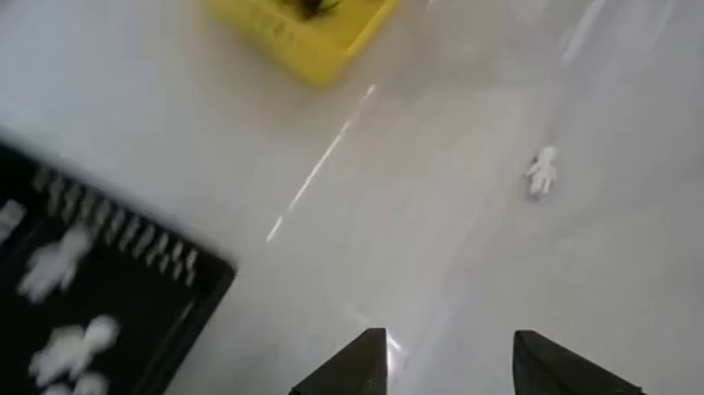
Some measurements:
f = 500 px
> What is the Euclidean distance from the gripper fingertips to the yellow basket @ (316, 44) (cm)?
About 20.6 centimetres.
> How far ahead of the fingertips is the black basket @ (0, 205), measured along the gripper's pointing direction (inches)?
About 4.4 inches.
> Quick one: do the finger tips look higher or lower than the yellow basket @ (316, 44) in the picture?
Lower.
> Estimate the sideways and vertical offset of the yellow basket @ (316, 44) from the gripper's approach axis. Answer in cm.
5.8 centimetres to the left and 7.6 centimetres up.
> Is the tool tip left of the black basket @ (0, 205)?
No.
